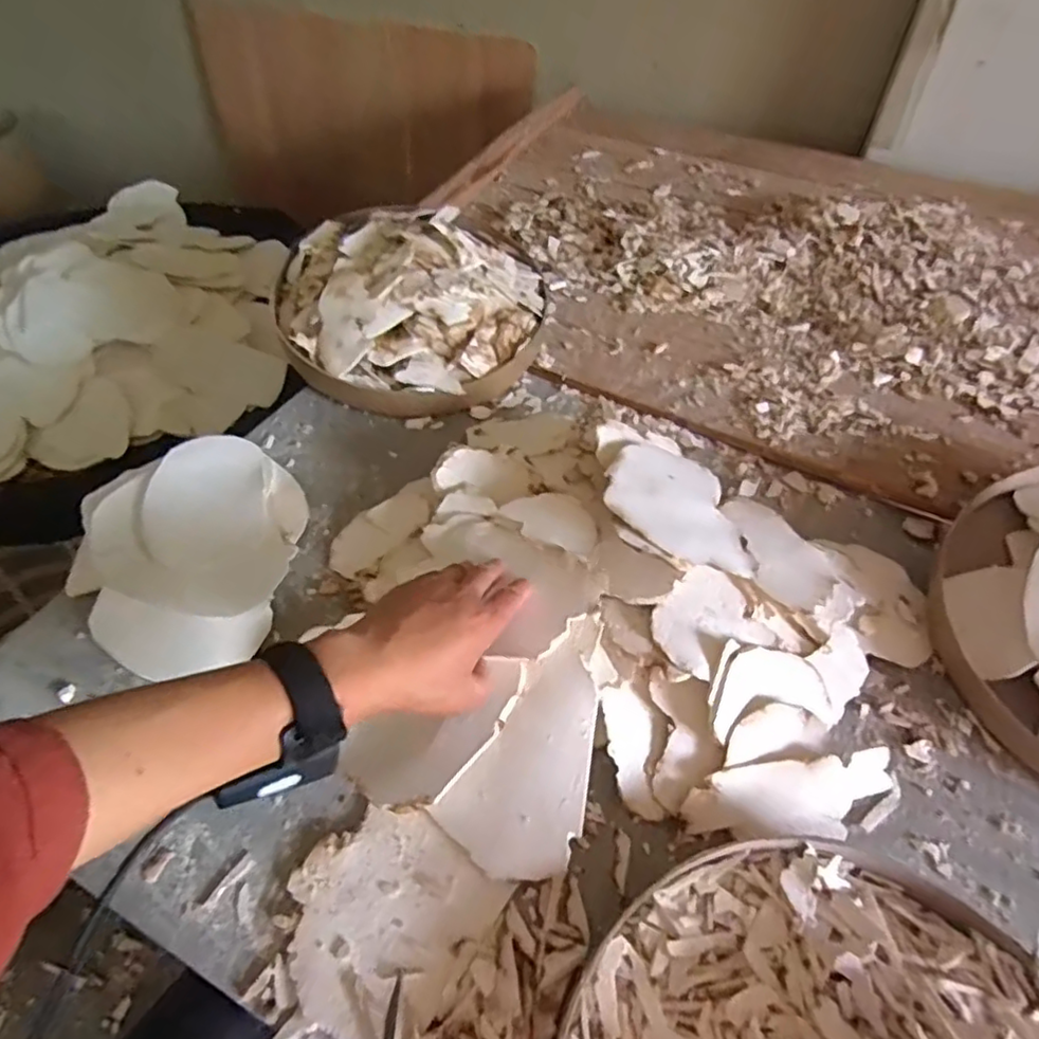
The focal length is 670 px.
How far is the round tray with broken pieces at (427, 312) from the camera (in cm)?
73.8
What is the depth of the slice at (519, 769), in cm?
45.4
